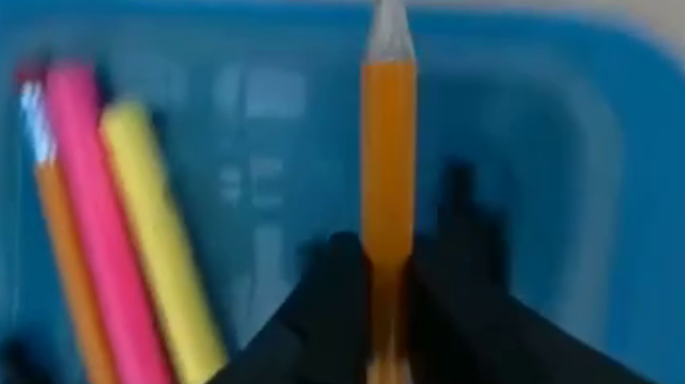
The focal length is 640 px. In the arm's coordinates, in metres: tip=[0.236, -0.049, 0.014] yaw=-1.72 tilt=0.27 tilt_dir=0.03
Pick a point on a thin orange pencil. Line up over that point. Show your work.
Thin orange pencil: at (389, 137)
Spot straight below the gripper: (372, 232)
Gap right in the picture ≈ 0.001 m
Gap up in the picture ≈ 0.021 m
Picture right, in the arm's axes = (cos(yaw), sin(yaw)) = (cos(-1.72), sin(-1.72)) = (-0.149, -0.989)
Picture up, in the arm's axes = (-sin(yaw), cos(yaw)) = (0.989, -0.149)
Move = gap right × picture right + gap up × picture up = 0.001 × (-0.149, -0.989) + 0.021 × (0.989, -0.149) = (0.021, -0.004) m
Target = tip + move = (0.236, -0.049) + (0.021, -0.004) = (0.257, -0.053) m
Length of the move = √(0.021² + (-0.004)²) = 0.021 m
Lined up before moving (within 0.02 m)? 0.021 ≥ 0.02, so no
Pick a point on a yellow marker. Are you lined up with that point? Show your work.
Yellow marker: at (159, 236)
Spot straight below the gripper: (372, 232)
Gap right in the picture ≈ -0.040 m
Gap up in the picture ≈ 0.000 m
Picture right, in the arm's axes = (cos(yaw), sin(yaw)) = (cos(-1.72), sin(-1.72)) = (-0.149, -0.989)
Picture up, in the arm's axes = (-sin(yaw), cos(yaw)) = (0.989, -0.149)
Move = gap right × picture right + gap up × picture up = -0.040 × (-0.149, -0.989) + 0.000 × (0.989, -0.149) = (0.006, 0.040) m
Target = tip + move = (0.236, -0.049) + (0.006, 0.040) = (0.242, -0.009) m
Length of the move = √(0.006² + 0.040²) = 0.040 m
Lined up (within 0.02 m)? 0.040 ≥ 0.02, so no
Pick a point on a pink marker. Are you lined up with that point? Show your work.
Pink marker: at (101, 226)
Spot straight below the gripper: (372, 232)
Gap right in the picture ≈ -0.051 m
Gap up in the picture ≈ 0.002 m
Picture right, in the arm's axes = (cos(yaw), sin(yaw)) = (cos(-1.72), sin(-1.72)) = (-0.149, -0.989)
Picture up, in the arm's axes = (-sin(yaw), cos(yaw)) = (0.989, -0.149)
Move = gap right × picture right + gap up × picture up = -0.051 × (-0.149, -0.989) + 0.002 × (0.989, -0.149) = (0.010, 0.050) m
Target = tip + move = (0.236, -0.049) + (0.010, 0.050) = (0.246, 0.001) m
Length of the move = √(0.010² + 0.050²) = 0.051 m
Lined up (within 0.02 m)? 0.051 ≥ 0.02, so no
